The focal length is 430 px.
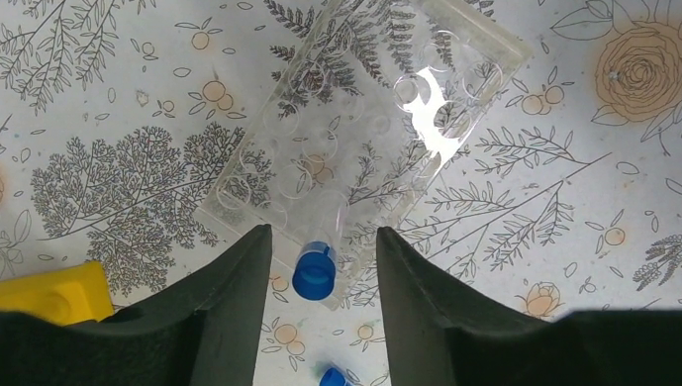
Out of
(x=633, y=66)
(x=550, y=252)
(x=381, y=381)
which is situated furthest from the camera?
(x=381, y=381)

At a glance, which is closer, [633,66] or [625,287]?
[633,66]

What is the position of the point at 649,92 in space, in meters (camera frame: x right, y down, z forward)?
(0.139, -0.045, 0.192)

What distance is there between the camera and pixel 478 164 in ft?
0.669

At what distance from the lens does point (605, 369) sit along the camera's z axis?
0.034m

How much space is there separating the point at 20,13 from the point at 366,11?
0.552ft

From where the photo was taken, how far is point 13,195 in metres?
0.222

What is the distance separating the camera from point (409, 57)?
0.636 ft

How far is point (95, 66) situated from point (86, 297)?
118mm

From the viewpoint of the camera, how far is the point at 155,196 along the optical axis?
0.217 meters

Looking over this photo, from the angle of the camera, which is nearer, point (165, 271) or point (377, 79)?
point (377, 79)

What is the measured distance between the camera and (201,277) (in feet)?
0.315

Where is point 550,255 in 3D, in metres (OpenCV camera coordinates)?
(0.103, 0.031, 0.213)

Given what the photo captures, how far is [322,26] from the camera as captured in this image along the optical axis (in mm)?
193

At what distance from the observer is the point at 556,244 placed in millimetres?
211

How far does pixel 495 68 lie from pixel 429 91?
0.102 feet

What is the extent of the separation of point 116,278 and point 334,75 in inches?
6.31

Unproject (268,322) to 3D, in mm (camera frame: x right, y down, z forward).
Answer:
(-39, 70, 231)

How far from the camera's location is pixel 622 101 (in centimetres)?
19.3

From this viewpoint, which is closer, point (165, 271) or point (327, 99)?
point (327, 99)

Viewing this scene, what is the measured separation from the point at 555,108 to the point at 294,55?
0.123 meters

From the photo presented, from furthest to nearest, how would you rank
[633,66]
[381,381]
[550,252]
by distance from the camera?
[381,381] → [550,252] → [633,66]

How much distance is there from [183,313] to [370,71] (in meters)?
0.150
